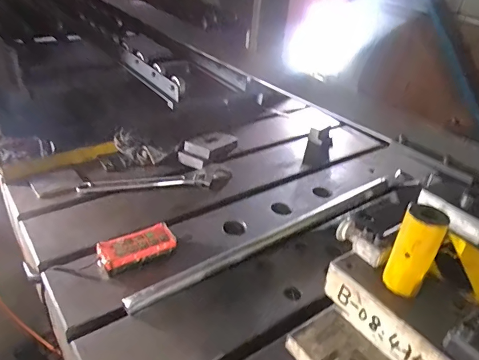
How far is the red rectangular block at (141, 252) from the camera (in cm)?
90.1
